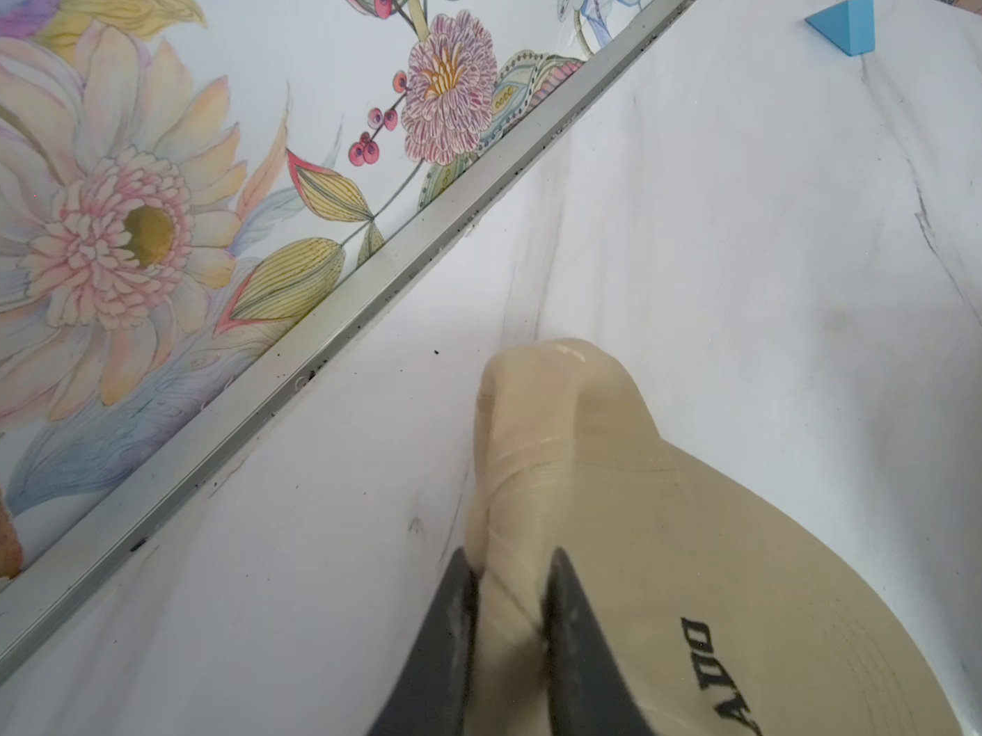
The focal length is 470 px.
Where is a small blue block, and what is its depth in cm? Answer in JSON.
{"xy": [845, 21], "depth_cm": 37.4}
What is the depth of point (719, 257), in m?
0.27
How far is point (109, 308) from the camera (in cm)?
17.4
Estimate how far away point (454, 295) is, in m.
0.25
